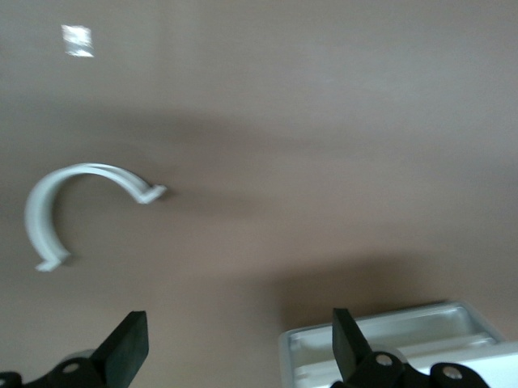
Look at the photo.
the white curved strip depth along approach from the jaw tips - 244 mm.
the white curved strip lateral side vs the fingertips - Left.
